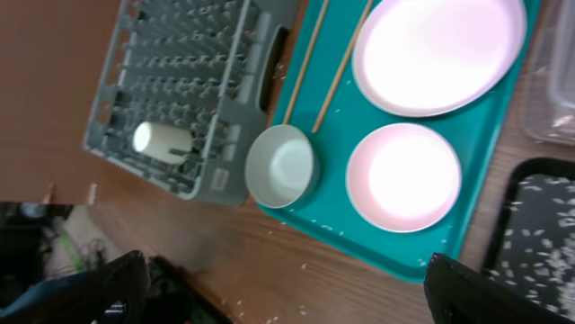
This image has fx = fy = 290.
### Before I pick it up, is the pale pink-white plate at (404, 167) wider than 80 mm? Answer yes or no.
yes

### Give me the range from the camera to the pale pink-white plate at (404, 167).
341 mm

